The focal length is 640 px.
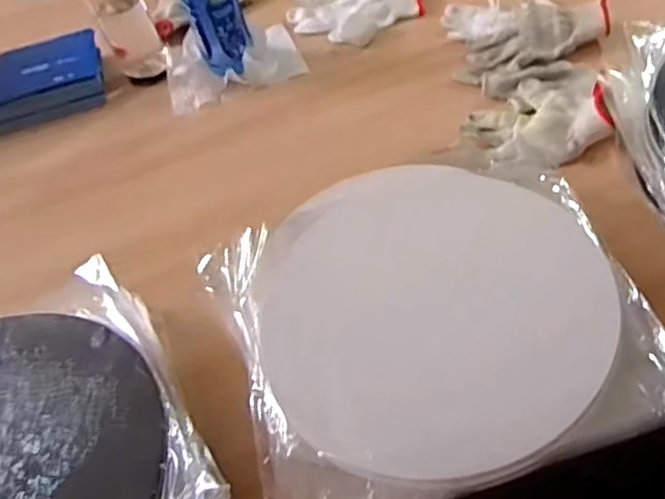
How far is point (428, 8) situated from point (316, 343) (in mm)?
587

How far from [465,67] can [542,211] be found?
316 mm

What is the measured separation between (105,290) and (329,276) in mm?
204

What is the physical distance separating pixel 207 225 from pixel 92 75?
0.321 metres

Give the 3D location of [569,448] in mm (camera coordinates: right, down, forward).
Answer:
(177, 149, 457)

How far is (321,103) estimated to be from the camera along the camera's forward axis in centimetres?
84.7

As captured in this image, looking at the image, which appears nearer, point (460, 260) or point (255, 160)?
point (460, 260)

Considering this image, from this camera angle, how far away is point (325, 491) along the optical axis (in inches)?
18.88

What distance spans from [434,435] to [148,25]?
2.319 ft

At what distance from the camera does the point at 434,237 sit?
23.33 inches

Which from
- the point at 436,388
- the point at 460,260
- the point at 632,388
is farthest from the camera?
the point at 460,260

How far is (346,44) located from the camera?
2.998 feet

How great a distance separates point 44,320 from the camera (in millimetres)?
615

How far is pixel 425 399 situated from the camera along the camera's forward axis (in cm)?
51.0

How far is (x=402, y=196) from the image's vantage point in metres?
0.624

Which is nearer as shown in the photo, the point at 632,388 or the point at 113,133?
the point at 632,388

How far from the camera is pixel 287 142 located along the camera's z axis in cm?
81.5

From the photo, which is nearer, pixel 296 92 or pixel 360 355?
pixel 360 355

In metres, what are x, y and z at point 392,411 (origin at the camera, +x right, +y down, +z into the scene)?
(0.049, 0.128, 0.505)

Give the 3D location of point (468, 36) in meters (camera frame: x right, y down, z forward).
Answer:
(0.186, -0.289, 0.859)

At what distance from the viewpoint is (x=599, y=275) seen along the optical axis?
0.523 m

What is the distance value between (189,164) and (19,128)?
0.814 feet

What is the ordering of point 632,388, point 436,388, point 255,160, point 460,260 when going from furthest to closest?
point 255,160
point 460,260
point 436,388
point 632,388
